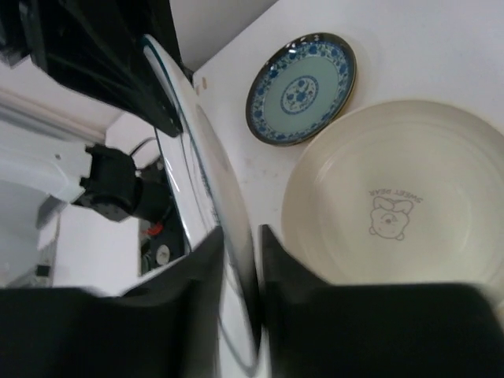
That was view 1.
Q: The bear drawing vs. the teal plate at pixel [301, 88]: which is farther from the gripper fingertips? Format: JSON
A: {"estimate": "teal plate"}
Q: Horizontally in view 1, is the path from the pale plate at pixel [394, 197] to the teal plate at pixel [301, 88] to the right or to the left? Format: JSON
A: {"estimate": "left"}
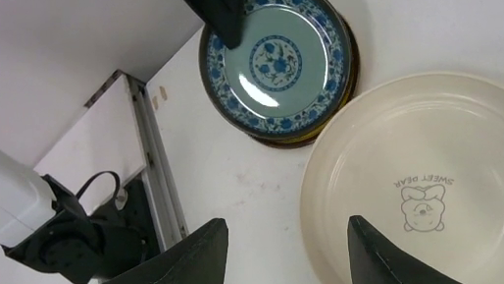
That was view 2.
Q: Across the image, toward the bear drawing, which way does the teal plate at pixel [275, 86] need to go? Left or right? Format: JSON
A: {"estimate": "right"}
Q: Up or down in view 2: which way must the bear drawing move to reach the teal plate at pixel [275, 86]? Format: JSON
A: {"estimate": "up"}
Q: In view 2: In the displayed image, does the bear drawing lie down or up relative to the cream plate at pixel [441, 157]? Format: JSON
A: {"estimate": "down"}
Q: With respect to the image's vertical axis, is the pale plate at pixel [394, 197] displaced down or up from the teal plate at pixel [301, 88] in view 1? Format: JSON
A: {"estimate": "down"}
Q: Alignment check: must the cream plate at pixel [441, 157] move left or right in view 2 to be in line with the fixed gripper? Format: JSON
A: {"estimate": "left"}
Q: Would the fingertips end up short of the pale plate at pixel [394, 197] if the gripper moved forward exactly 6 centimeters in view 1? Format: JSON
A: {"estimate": true}
